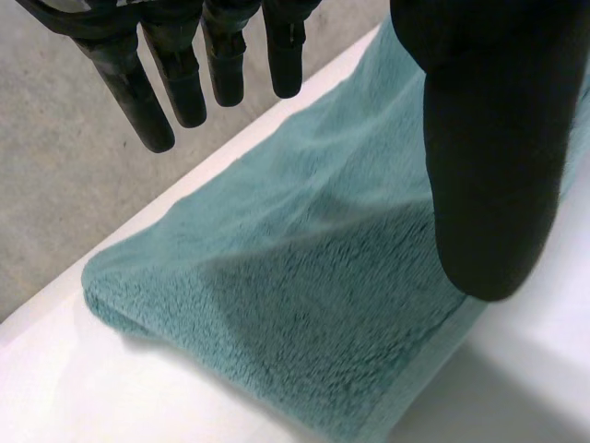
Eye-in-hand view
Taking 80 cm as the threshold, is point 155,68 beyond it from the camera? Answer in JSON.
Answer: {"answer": false}
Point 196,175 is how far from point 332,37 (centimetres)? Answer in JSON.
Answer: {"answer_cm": 37.5}
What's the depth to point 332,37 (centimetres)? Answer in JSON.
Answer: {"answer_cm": 69.1}
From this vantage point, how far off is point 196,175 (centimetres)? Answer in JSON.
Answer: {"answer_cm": 60.0}
